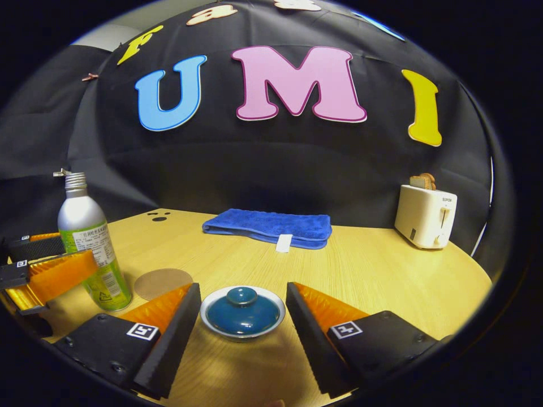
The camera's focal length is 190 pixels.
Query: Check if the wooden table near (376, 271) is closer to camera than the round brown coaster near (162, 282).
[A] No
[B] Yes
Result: A
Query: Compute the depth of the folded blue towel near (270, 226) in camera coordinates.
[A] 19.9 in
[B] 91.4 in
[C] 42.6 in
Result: A
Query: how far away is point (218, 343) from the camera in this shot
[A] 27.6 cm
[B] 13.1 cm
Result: B
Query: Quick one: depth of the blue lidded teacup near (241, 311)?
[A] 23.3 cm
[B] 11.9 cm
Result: B
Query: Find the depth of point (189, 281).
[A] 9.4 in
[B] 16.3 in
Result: A
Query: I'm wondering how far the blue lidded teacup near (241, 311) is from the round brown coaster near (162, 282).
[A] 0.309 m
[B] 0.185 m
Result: B
